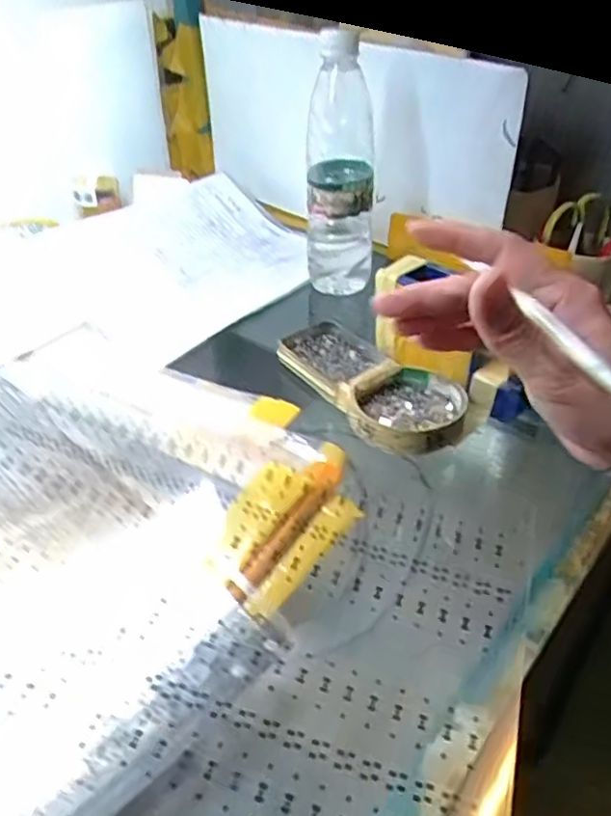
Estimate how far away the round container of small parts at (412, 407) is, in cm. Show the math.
Edges: (345, 407), (467, 407)
Real size ~ 9.3 cm
Size in the image = 467 - 345 = 122 px
Focal length ~ 650 px
Distance from the camera = focal length * real size / size in the image = 650 * 9.3 / 122 = 49.5 cm
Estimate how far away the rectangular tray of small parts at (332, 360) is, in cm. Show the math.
Edges: (276, 349), (344, 404)
Real size ~ 7.5 cm
Size in the image = sqrt((344 - 276)**2 + (404 - 349)**2) = 87 px
Distance from the camera = focal length * real size / size in the image = 650 * 7.5 / 87 = 56.0 cm
